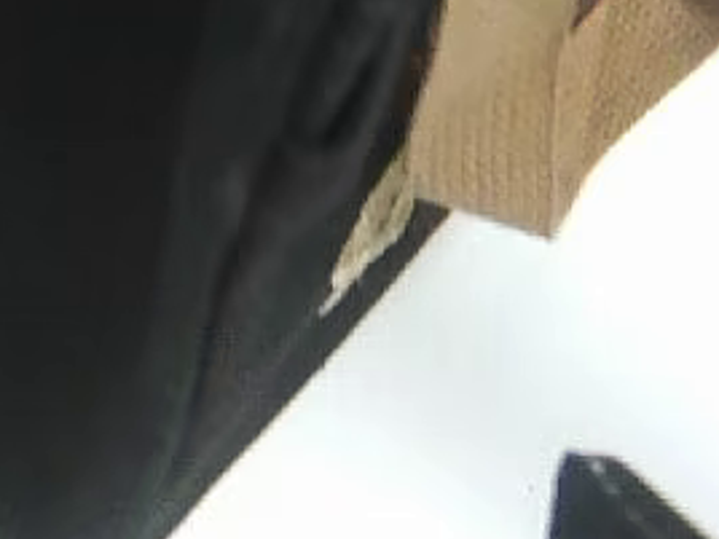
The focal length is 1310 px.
point x=669, y=103 camera range - 12 in
point x=680, y=194 depth (from camera) - 12 in
point x=323, y=492 z distance from camera - 10 in
Distance (point x=299, y=481, point x=669, y=103) - 5 in
point x=701, y=492 depth value - 11 in
